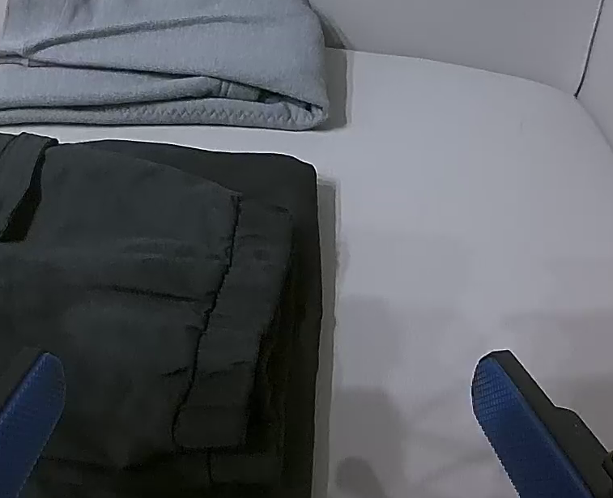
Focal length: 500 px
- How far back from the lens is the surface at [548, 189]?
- 414 mm.
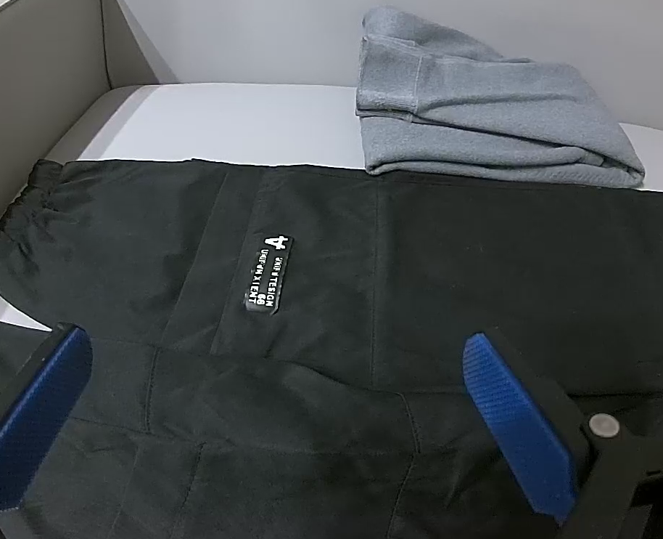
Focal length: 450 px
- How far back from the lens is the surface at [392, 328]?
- 339 mm.
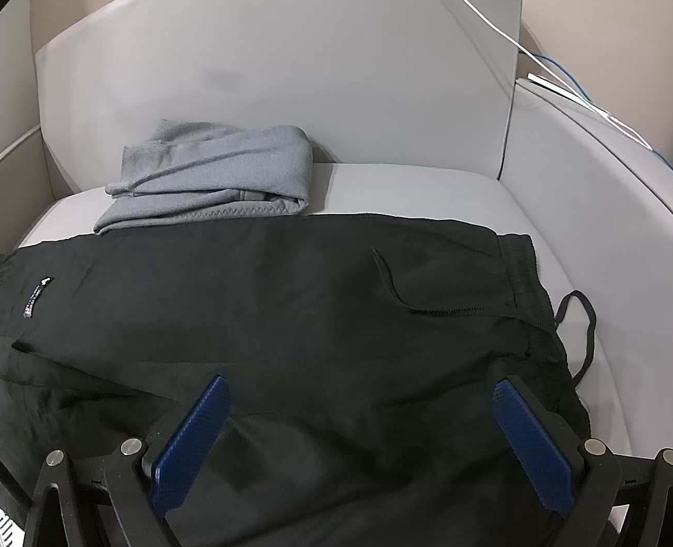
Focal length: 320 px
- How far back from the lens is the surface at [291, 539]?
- 165 mm.
